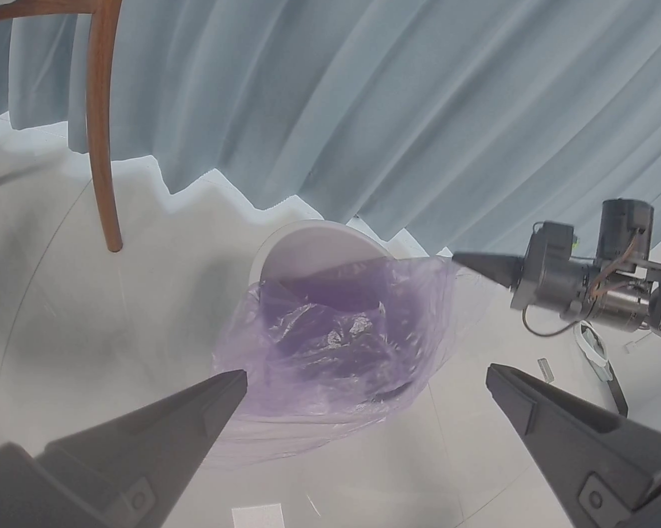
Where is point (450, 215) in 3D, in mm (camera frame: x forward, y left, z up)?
(707, -353, 143)

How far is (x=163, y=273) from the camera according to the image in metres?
0.42

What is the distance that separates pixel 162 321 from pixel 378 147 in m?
0.50

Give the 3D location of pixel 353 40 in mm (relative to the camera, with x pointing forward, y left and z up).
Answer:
(305, -26, 335)

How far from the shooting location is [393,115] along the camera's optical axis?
44.2cm

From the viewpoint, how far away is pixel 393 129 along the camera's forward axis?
453 mm

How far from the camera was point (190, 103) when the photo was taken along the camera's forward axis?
33.5cm

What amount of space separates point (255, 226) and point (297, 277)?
27.6 centimetres

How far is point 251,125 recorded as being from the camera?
0.46 m

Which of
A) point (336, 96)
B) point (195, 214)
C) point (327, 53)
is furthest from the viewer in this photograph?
point (195, 214)

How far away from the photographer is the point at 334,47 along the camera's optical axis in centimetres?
32.2

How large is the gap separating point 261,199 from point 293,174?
0.09 meters

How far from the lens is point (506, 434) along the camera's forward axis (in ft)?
1.85

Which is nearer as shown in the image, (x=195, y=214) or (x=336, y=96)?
(x=336, y=96)

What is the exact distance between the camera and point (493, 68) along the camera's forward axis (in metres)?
0.38

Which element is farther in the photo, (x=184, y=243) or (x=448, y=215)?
(x=448, y=215)

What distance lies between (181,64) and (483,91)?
0.59 m

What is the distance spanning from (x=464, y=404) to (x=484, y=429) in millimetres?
96

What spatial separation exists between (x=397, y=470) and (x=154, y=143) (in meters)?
0.82

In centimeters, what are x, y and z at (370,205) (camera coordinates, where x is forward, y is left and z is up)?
(68.0, -10.6, 15.9)

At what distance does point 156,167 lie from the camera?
51.6 centimetres

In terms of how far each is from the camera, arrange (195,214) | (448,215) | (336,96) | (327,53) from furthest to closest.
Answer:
(448,215) > (195,214) > (336,96) > (327,53)
